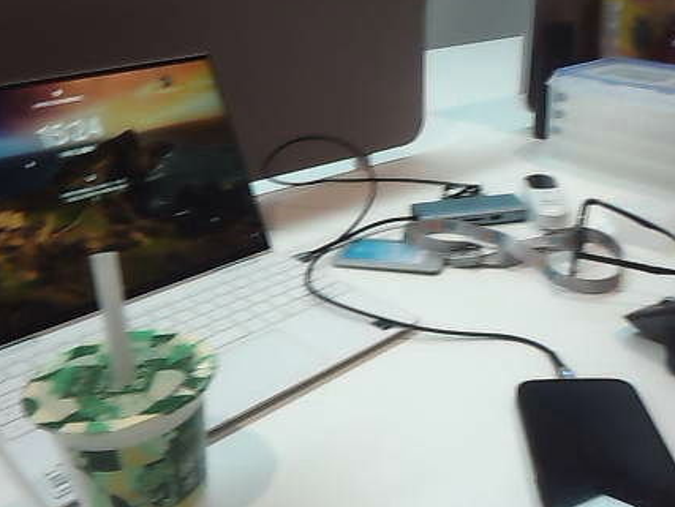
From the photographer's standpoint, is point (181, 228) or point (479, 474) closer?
point (479, 474)

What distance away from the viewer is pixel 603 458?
1.348ft

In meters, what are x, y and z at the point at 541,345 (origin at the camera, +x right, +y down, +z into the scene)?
(0.158, 0.071, 0.545)

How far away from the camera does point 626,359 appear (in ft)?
1.71

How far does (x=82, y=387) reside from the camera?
368 mm

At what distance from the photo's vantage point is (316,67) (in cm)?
89.4

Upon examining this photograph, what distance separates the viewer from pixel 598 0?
1.10 m

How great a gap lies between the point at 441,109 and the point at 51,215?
823 mm

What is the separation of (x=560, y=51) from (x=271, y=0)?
45.2 cm

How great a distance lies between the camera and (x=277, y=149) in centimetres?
90.1

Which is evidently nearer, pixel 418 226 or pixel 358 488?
pixel 358 488

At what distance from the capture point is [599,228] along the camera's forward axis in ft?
2.42

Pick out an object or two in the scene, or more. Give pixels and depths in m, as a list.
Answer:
- phone (612, 477): 0.396 m

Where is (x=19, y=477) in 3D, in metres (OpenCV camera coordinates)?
(-0.195, 0.139, 0.455)

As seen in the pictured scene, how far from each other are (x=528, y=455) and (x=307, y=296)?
10.54 inches

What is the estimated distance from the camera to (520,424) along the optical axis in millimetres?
462

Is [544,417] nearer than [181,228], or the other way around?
[544,417]

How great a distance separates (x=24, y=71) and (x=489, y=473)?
58.2cm
